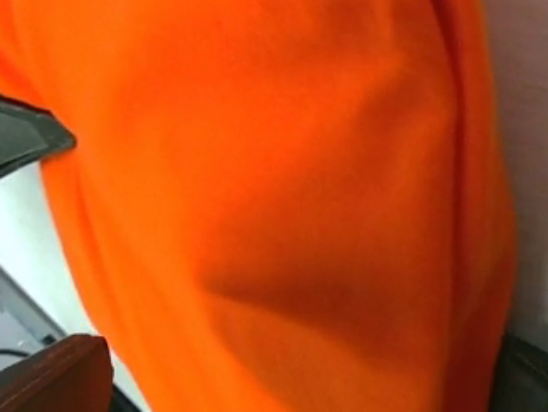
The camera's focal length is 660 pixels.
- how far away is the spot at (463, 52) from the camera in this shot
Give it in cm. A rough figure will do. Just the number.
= 11
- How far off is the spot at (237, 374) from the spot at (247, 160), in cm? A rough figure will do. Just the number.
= 5
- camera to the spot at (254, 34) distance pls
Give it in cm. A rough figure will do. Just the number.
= 12
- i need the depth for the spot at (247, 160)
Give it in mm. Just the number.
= 135
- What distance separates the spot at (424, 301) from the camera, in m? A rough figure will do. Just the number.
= 0.12
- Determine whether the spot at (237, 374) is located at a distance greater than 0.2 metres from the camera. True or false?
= False
